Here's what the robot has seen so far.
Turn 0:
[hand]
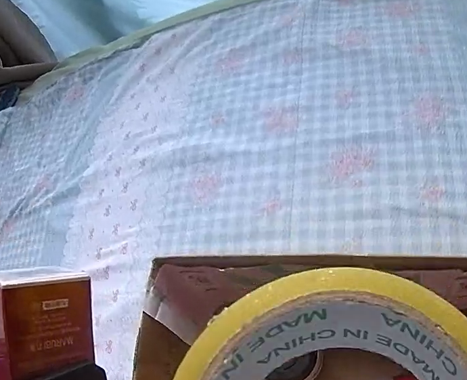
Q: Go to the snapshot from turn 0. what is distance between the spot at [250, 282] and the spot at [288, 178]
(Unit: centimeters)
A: 14.8 cm
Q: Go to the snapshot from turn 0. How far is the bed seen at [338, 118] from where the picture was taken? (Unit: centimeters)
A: 45.0 cm
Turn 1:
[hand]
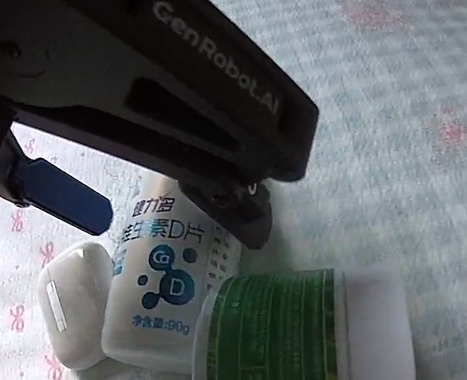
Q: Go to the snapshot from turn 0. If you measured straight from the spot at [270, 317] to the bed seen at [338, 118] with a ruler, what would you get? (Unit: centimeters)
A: 37.9 cm
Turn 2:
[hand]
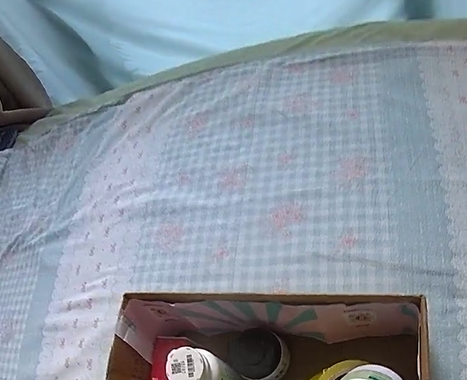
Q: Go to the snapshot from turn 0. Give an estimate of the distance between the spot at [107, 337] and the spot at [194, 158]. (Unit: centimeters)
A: 23.5 cm
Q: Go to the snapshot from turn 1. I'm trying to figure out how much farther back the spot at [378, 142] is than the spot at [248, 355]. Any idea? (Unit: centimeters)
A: 10.0 cm
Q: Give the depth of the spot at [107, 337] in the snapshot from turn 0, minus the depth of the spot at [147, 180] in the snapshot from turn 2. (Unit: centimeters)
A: -22.8 cm
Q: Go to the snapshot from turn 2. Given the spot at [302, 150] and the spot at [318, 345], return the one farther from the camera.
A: the spot at [302, 150]
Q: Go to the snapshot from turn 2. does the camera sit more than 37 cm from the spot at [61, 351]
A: yes
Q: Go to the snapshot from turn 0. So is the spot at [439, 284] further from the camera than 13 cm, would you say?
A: yes
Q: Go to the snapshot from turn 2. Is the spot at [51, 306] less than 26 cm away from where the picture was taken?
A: no
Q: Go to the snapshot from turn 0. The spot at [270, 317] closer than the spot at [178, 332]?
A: yes
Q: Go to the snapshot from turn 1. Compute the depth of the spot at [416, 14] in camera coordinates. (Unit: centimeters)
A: 25.3 cm
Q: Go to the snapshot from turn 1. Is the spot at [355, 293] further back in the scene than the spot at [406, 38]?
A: no
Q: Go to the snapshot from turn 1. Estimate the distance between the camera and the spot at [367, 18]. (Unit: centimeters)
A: 25.6 cm
